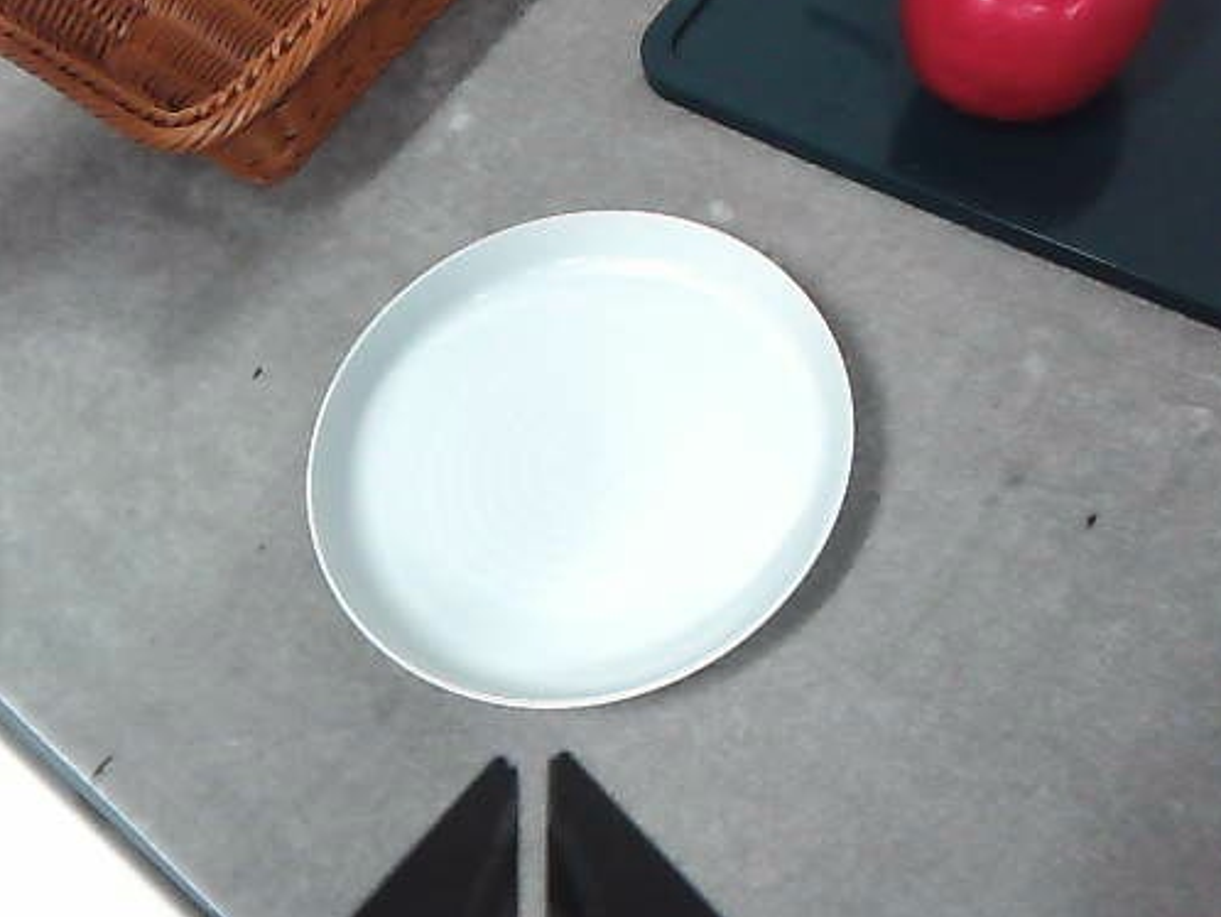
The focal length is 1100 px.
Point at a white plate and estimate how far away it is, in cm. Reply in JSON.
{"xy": [582, 467], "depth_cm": 37.9}
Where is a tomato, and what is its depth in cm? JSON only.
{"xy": [1023, 28], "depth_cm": 34.2}
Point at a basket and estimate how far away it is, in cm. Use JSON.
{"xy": [221, 50], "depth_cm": 51.0}
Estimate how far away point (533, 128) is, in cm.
45.2
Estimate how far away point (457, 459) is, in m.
0.393
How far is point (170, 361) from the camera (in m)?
0.452
